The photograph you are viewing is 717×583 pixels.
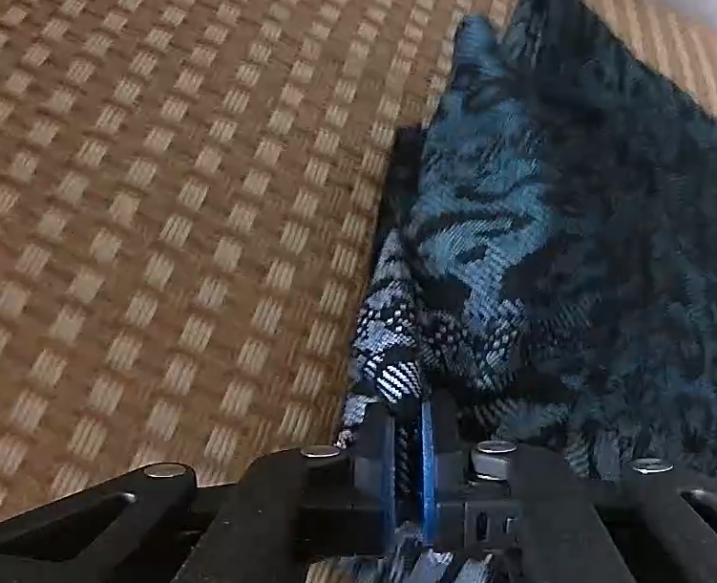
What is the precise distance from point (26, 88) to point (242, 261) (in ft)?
0.38

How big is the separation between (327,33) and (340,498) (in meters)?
0.27

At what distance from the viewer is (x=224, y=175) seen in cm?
27.2

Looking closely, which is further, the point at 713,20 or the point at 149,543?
the point at 713,20

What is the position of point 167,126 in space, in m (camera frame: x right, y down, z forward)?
(-0.077, -0.065, 0.274)

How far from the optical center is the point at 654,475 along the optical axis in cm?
9.1

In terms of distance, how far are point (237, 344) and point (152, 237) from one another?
0.05 m

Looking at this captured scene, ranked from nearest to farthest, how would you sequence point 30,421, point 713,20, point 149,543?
point 149,543, point 30,421, point 713,20

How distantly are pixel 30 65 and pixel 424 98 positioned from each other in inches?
7.05

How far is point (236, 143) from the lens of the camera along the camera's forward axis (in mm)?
280

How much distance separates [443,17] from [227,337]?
213mm

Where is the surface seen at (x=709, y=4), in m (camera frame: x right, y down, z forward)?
(0.254, -0.207, 0.441)

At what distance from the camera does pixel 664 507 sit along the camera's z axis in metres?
0.08

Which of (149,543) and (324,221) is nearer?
(149,543)

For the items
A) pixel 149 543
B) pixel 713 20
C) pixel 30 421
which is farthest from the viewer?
pixel 713 20

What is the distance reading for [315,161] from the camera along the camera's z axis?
0.29m

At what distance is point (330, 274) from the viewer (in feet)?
0.88

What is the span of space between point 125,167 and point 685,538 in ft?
0.78

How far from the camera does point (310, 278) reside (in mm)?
266

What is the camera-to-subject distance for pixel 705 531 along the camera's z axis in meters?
0.07

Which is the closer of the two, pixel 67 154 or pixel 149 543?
pixel 149 543

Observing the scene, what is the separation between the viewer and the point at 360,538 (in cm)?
10.4

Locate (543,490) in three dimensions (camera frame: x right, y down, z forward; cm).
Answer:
(2.5, 2.7, 9.2)
